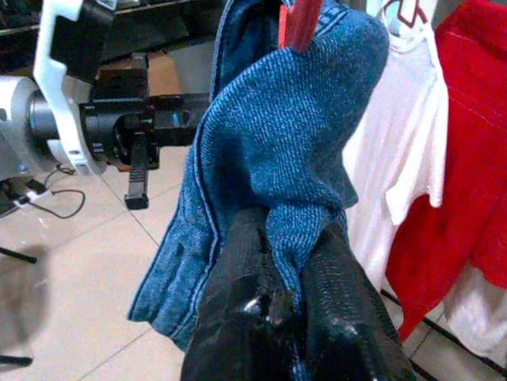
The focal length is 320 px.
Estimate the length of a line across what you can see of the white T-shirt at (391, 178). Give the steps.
Actual span ≈ 43.5 cm
Edge pixels: (386, 262), (402, 38)
Span in the image = sqrt((402 - 386)^2 + (262 - 38)^2) = 225 px
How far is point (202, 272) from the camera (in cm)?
11.3
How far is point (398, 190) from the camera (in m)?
0.53
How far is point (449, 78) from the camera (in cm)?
48.1
